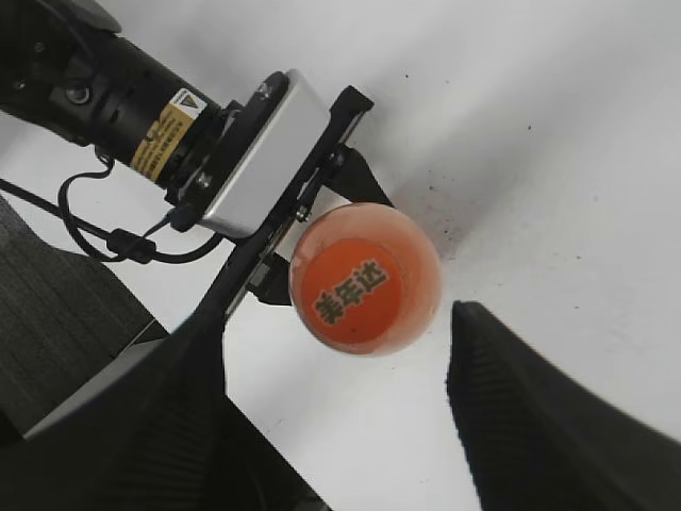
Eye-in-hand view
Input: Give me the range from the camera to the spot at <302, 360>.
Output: approx. 39.7 cm
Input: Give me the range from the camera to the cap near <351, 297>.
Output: approx. 14.7 cm
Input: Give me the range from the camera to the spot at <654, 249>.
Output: approx. 37.3 cm
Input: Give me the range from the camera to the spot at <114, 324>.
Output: approx. 119.3 cm
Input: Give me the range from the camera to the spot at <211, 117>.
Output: approx. 27.9 cm
